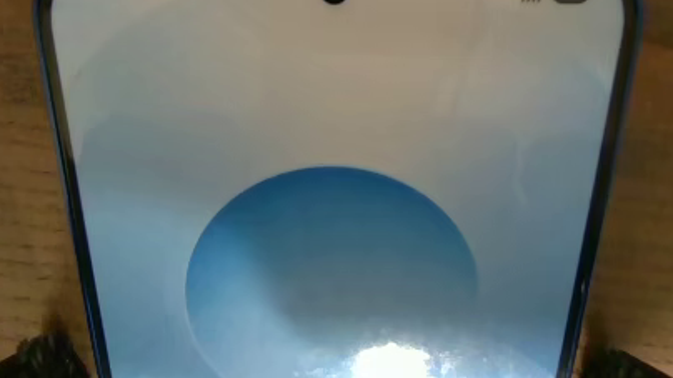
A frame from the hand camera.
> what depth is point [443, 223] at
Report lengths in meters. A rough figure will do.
0.08 meters
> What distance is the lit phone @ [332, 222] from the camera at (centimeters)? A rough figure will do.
8 centimeters
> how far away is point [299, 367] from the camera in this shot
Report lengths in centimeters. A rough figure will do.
9 centimeters
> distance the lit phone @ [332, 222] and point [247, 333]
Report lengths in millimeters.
23 millimeters
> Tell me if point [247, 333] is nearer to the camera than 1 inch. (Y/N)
N
